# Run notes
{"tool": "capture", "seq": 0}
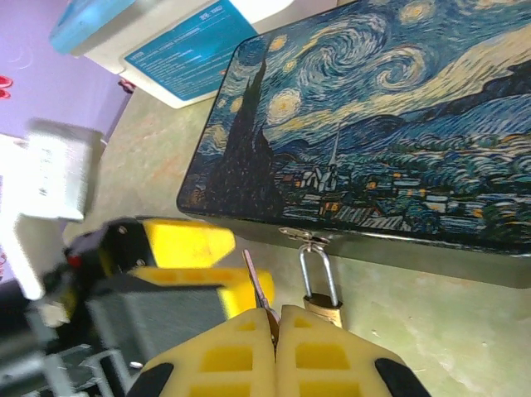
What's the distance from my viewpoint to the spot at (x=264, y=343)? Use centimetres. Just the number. 7.1
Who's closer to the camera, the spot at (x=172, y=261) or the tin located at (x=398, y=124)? tin located at (x=398, y=124)
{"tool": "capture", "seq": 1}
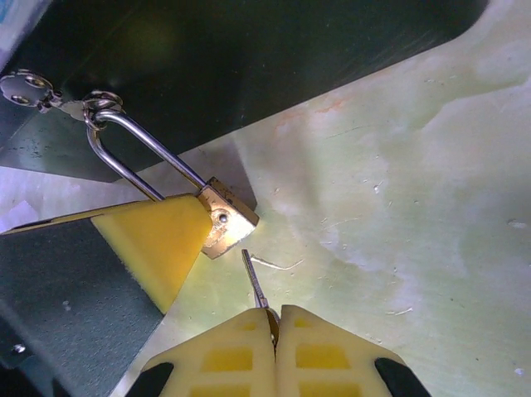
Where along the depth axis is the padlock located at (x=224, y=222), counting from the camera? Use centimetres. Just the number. 12.6
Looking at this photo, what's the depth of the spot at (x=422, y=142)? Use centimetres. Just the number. 9.8
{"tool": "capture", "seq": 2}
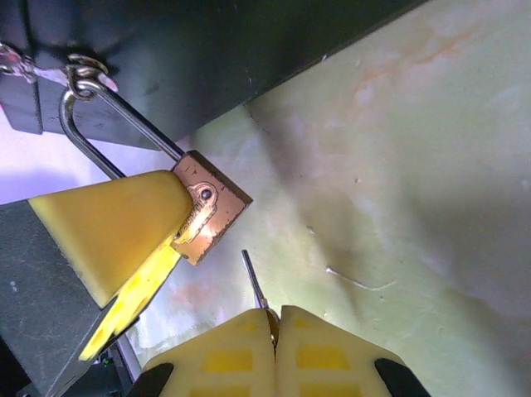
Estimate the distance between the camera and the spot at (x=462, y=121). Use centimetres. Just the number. 7.2
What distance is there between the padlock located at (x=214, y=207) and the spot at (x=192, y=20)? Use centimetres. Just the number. 5.3
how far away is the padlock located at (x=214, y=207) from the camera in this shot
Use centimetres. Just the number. 10.1
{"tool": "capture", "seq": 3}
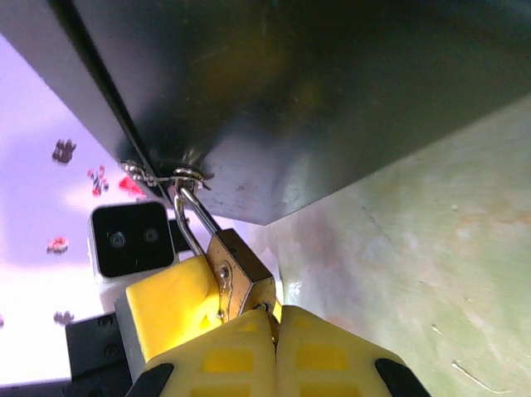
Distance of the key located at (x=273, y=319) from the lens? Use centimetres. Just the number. 8.3
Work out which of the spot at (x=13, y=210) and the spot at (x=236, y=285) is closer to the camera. spot at (x=236, y=285)
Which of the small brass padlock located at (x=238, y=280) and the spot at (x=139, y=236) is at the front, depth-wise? small brass padlock located at (x=238, y=280)
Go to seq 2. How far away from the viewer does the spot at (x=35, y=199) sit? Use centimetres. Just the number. 8.4
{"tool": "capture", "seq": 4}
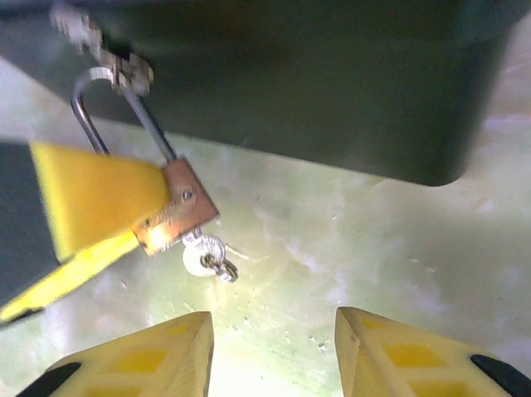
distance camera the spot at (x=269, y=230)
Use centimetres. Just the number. 16.4
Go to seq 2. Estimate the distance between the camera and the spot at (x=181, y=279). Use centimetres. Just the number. 22.6
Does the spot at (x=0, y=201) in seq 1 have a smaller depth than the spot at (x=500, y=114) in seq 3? nope
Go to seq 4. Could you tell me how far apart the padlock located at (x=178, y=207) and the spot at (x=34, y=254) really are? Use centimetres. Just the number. 4.4
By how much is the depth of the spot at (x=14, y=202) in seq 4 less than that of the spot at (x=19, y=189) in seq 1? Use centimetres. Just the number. 30.8
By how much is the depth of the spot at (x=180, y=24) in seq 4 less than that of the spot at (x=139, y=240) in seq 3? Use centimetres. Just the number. 9.7
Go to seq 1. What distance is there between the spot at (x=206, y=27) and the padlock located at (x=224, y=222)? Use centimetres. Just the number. 6.8
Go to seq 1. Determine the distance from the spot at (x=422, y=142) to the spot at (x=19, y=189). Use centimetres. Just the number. 46.1
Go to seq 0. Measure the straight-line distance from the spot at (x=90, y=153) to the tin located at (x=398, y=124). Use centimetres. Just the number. 15.5
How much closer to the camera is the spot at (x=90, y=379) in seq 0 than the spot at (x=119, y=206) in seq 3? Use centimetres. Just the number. 5.9
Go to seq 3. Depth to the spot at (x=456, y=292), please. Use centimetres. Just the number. 12.9
